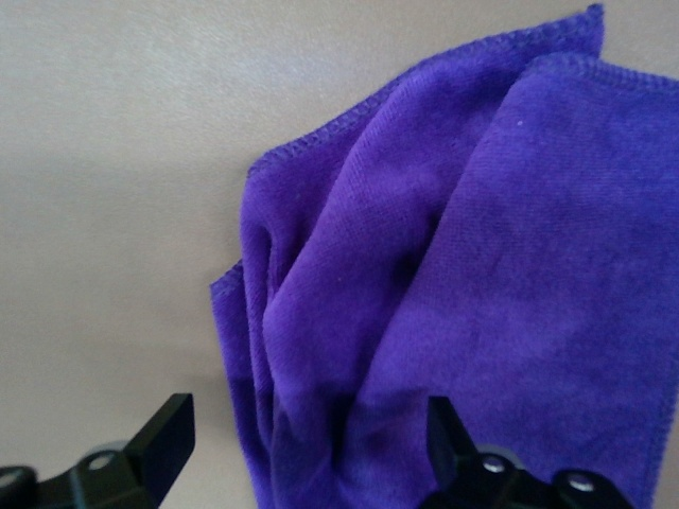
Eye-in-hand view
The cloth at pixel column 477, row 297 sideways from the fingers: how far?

Right by 5.6cm.

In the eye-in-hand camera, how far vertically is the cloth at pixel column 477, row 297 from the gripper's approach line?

Up by 4.9cm.

